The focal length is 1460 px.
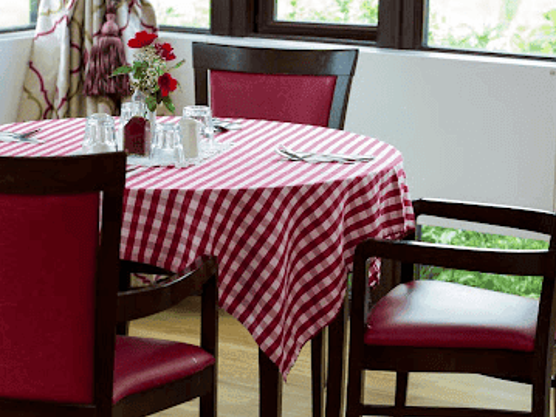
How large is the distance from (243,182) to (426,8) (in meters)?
1.95

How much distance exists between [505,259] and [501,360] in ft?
0.80

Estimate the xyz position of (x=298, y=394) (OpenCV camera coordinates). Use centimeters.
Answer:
(6, 57, 446)

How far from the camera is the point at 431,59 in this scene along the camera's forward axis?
488 centimetres

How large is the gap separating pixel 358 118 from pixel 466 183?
18.0 inches

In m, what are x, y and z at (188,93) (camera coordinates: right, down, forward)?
(-0.33, -0.42, 5.37)

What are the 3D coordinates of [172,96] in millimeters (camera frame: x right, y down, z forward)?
(-386, -409, 5346)

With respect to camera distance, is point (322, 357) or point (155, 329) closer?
point (322, 357)

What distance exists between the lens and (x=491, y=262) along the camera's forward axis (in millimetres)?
3228

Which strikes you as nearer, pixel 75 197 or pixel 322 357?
pixel 75 197

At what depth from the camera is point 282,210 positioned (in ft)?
10.7

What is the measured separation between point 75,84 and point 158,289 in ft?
8.33

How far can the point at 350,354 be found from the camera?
3.36m

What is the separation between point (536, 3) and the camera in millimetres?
4900

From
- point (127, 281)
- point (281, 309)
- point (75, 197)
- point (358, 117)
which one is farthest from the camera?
point (358, 117)

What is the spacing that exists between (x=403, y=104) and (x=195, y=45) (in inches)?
32.8

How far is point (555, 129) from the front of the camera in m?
4.69

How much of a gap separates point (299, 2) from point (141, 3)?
58 cm

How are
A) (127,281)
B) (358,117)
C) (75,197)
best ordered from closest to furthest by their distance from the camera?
(75,197)
(127,281)
(358,117)

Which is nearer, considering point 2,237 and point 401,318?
point 2,237

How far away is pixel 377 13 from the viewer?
521 cm

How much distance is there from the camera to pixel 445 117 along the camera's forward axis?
16.0ft

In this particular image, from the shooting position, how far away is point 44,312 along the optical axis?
2.70m
